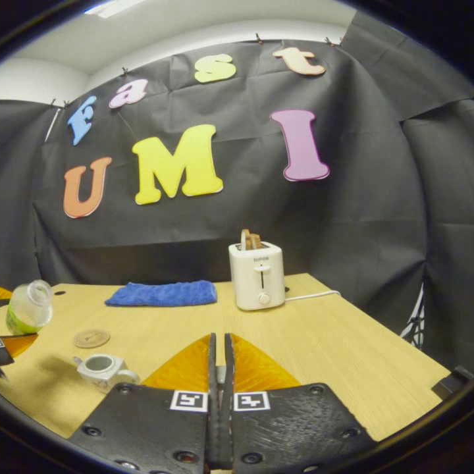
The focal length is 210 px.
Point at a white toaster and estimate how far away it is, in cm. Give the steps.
Location: (255, 264)
Opposite edges: (232, 278), (283, 272)
Apparent size = sqrt((283 - 232)**2 + (278 - 272)**2) = 51 px
Actual size ~ 12.5 cm
Distance from the camera = focal length * actual size / apparent size = 210 * 12.5 / 51 = 51.5 cm
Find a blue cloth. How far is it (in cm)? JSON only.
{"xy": [191, 293], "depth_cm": 61.7}
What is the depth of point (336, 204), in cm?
61.8
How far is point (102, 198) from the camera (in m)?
0.780
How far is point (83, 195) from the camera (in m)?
0.796
